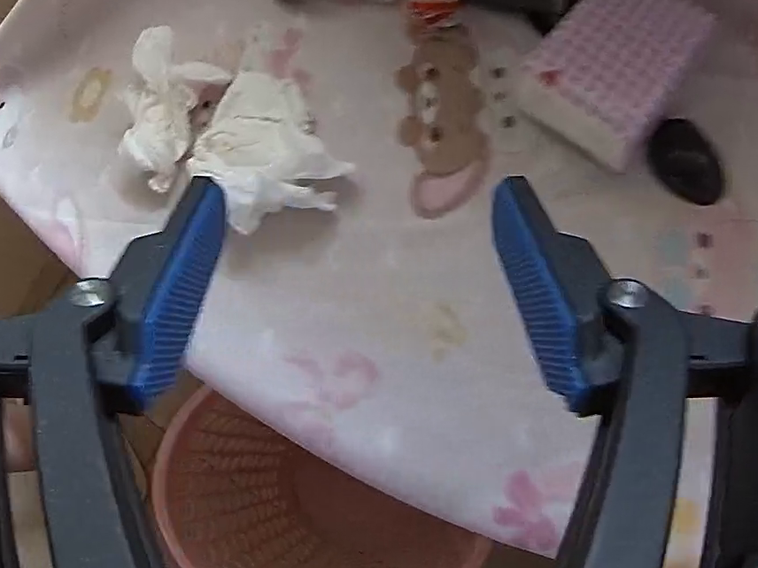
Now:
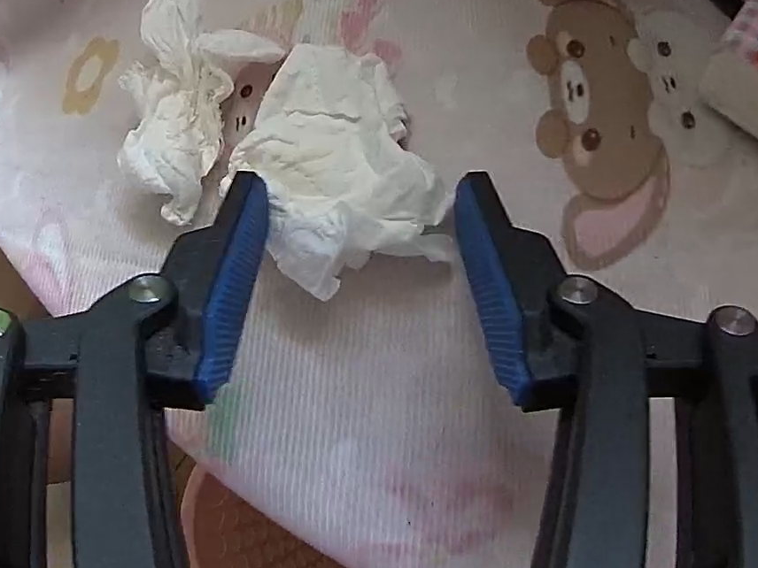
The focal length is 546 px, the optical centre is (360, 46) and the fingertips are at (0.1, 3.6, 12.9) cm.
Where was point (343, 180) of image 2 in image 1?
[266, 158]
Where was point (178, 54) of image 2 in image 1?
[159, 78]
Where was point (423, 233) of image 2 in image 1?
[316, 193]
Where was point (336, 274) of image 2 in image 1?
[257, 217]
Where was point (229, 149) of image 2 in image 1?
[194, 141]
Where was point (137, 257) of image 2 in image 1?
[131, 218]
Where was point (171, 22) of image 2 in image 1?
[153, 56]
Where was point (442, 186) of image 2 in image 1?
[332, 164]
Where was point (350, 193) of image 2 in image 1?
[269, 166]
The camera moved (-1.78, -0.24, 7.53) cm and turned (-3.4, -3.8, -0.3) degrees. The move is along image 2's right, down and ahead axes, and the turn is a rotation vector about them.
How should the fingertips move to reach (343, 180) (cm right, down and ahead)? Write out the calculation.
Same point in image 1: (266, 158)
Lens distortion: small
With the camera's turn undone = (266, 158) rotated by (3.4, 3.8, 0.3) degrees = (303, 123)
Disparity in y = 123 - 180 = -57 px
Pixels from centre = 123 - 46 = 77 px
Depth = (focal length · move down - pixels from centre · move ahead) / disparity = (546 · (-0.24) - 77 · 7.53) / (-57) = (-131.04 - 579.81) / (-57) = -710.85 / (-57) = 12.5 cm
Right of the camera = (x - centre x) · depth / focal length = (343 - 360) · 12.5 / 546 = -0.4 cm
Down from the camera = (y - centre y) · depth / focal length = (180 - 46) · 12.5 / 546 = 3.1 cm
Offset = (right, down, depth) - fingertips = (-0.4, 3.1, 12.5) - (0.1, 3.6, 12.9) = (-0.5, -0.5, -0.4) cm
Between the fingers? yes
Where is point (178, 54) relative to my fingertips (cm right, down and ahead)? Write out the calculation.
Same point in image 1: (159, 78)
Lens distortion: too large to triangulate
Depth by eye ≈ 16.3 cm
Right of the camera ≈ -5.7 cm
Down from the camera ≈ 0.2 cm
Offset = (right, down, depth) - fingertips = (-5.7, 0.2, 16.3) - (0.1, 3.6, 12.9) = (-5.8, -3.4, 3.4) cm
Between the fingers? no
